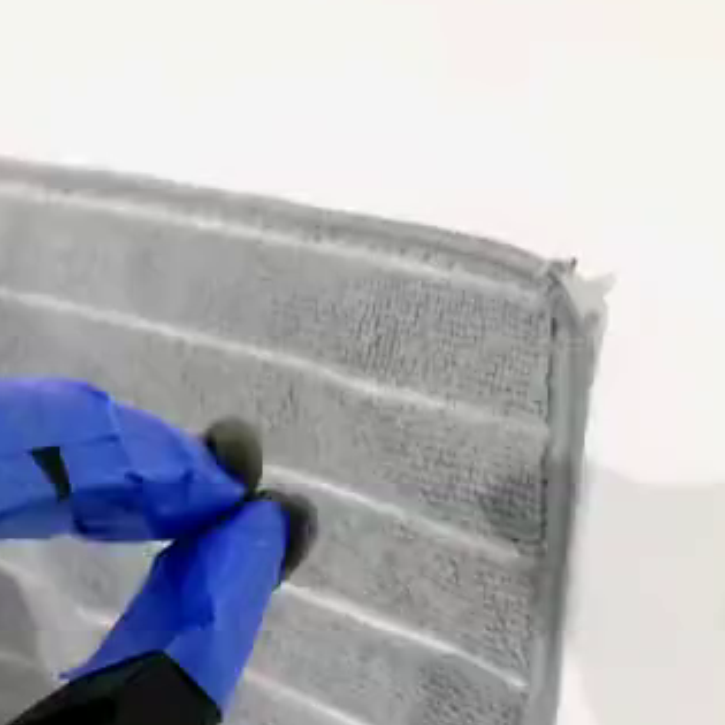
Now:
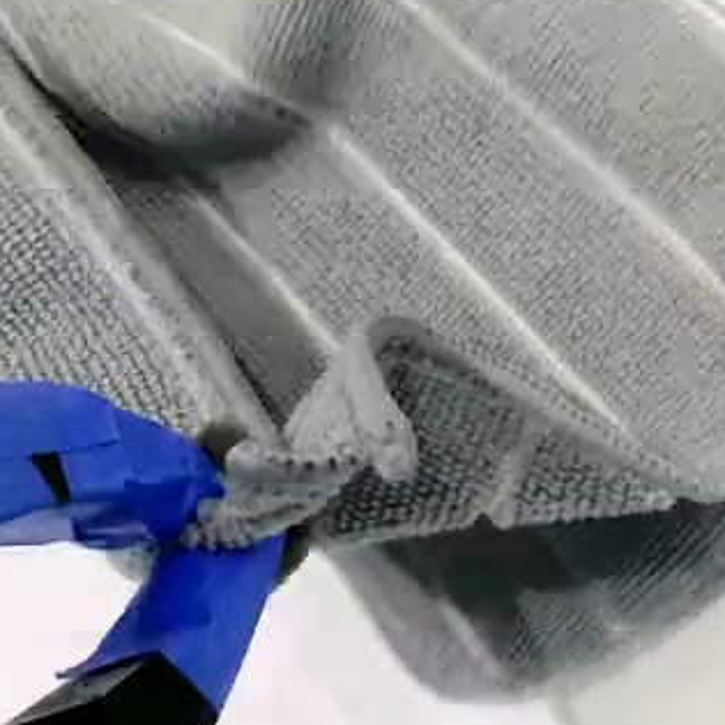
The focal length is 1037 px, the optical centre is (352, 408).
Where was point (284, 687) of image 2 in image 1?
out of view
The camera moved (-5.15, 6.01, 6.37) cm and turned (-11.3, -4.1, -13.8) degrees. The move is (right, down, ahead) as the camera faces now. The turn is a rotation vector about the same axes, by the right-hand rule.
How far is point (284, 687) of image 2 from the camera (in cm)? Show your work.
Match in image 1: out of view, so can't triangulate
Depth by eye ≈ 24.2 cm
